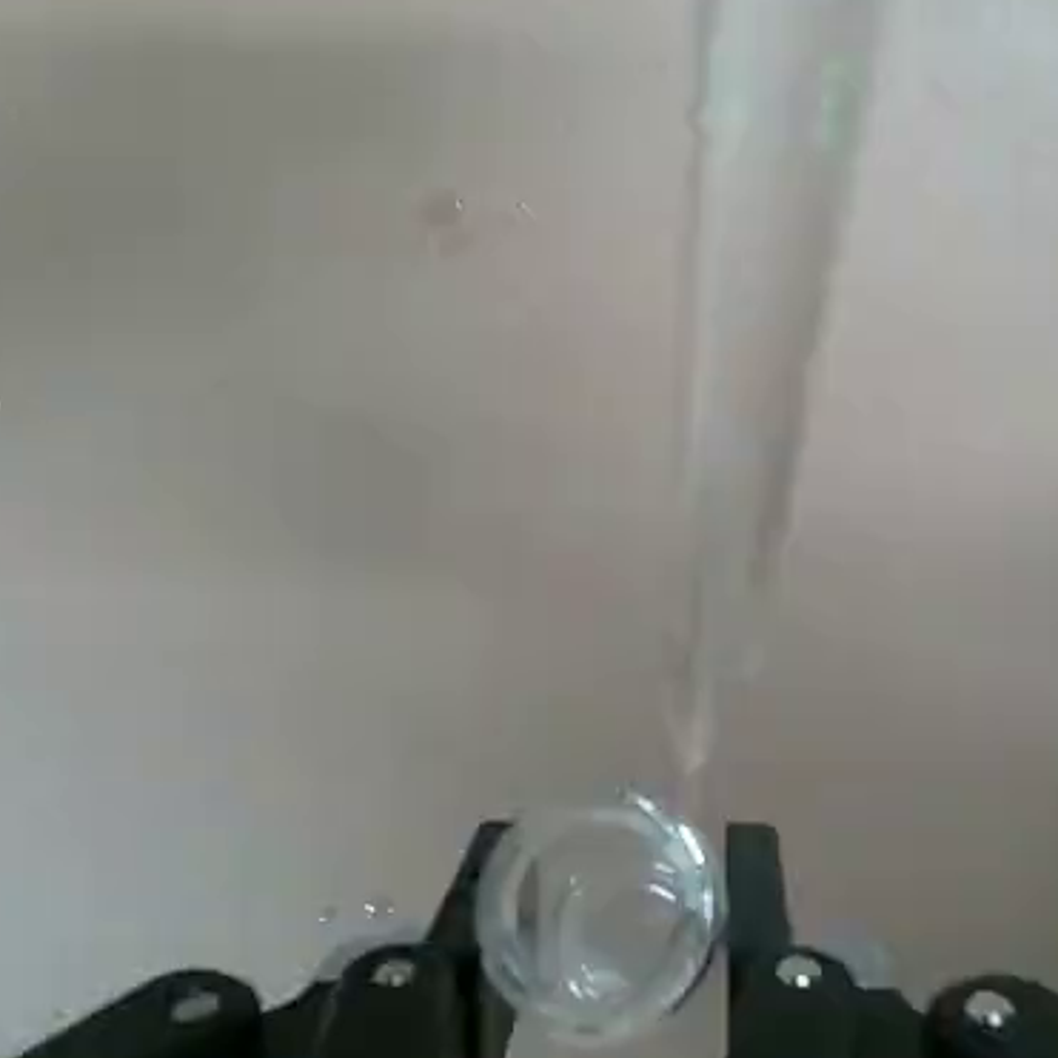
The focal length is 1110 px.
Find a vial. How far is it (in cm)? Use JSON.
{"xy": [603, 913], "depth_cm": 13.2}
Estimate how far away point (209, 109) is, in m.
0.332
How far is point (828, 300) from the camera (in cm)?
31.9
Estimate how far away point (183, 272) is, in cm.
32.3
